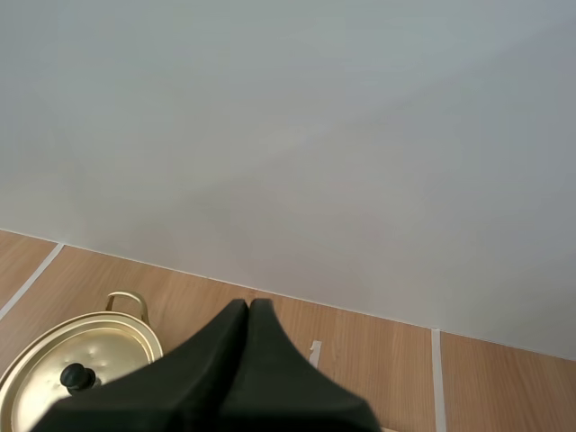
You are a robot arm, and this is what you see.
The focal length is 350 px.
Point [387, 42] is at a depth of 0.256 meters.
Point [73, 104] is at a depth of 0.366 meters.
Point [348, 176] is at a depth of 0.350 meters.
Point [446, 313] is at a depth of 0.471 meters.
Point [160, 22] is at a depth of 0.283 meters.
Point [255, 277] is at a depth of 0.520 meters.
